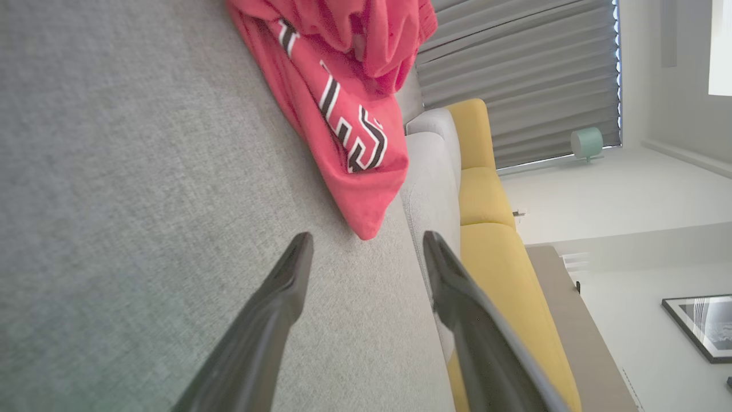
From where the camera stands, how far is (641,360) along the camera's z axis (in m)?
1.221

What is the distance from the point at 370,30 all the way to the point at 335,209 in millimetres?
119

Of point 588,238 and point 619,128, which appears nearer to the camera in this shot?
point 588,238

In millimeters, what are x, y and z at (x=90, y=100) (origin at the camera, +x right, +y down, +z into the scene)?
(-95, -41, 91)

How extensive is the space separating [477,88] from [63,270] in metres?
3.730

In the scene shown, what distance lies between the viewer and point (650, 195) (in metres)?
1.958

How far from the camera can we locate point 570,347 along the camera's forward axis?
44.75 inches

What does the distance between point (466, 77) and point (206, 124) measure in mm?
3645

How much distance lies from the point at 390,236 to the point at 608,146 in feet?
13.065

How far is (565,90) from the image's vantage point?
2.973 meters

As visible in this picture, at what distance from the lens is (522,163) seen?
11.188 feet

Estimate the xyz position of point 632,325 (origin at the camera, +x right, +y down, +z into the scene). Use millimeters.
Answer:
(1387, 553, 1388)

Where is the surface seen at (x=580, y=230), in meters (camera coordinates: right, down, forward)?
(1.433, 0.080, 1.834)

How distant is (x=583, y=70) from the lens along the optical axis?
2.856m

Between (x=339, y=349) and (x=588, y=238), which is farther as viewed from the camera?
(x=588, y=238)

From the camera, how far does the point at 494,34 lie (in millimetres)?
2932

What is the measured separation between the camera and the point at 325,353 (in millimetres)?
184

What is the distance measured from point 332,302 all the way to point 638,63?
158.96 inches

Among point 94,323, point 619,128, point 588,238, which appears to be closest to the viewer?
point 94,323

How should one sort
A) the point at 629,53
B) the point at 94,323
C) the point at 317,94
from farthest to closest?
the point at 629,53 → the point at 317,94 → the point at 94,323

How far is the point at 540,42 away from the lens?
285.1 cm

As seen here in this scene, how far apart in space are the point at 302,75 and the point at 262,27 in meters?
0.033

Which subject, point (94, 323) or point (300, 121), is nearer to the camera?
point (94, 323)
